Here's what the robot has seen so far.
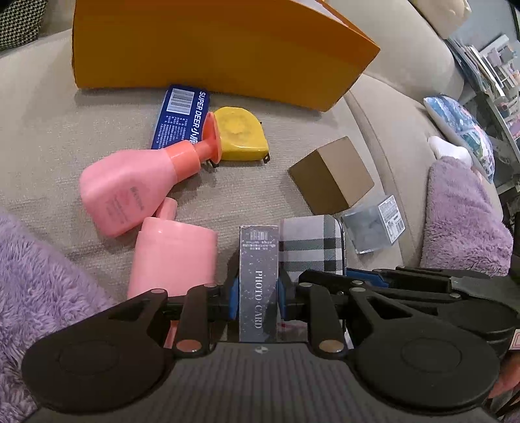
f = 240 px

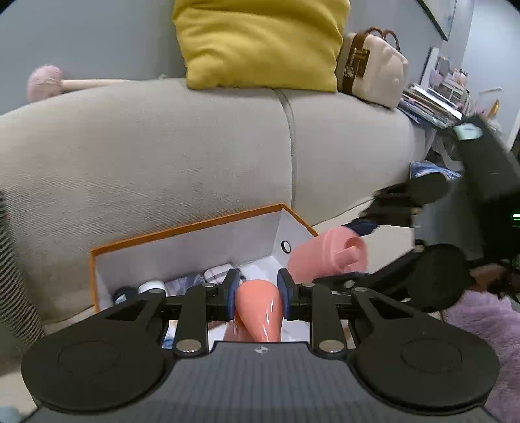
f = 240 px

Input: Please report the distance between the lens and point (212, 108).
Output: 13.7 inches
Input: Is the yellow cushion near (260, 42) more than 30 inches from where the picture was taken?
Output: no
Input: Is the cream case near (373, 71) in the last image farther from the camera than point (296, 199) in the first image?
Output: yes
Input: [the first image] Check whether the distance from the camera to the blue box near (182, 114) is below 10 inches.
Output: yes
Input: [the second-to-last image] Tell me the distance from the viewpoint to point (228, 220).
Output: 7.5 inches
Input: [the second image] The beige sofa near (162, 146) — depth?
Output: 12.3 inches
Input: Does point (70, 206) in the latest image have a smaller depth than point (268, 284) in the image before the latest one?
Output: no
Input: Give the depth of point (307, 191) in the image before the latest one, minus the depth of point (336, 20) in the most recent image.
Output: -7.1 inches
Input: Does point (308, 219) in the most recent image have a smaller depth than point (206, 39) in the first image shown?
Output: no
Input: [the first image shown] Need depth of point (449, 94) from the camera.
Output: 27.2 inches
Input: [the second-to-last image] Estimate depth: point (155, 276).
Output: 4.8 inches
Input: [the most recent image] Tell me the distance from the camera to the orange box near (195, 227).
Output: 12.3 inches
